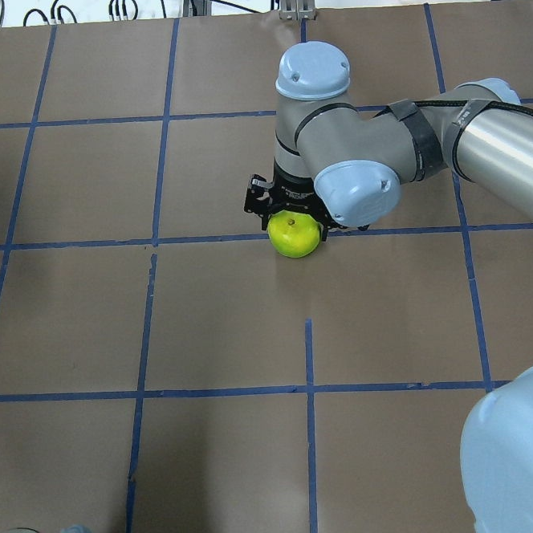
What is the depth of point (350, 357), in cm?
79.9
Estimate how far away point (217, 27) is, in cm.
107.9
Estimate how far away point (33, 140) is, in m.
0.988
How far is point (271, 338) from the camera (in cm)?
81.9
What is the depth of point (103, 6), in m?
1.215
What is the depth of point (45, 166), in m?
0.965
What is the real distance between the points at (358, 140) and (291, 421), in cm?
41.4
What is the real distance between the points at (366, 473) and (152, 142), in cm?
63.5
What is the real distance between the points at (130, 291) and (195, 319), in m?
0.115
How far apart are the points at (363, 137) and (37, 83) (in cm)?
76.0
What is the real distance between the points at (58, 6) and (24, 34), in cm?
11.6
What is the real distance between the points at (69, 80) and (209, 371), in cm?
61.6
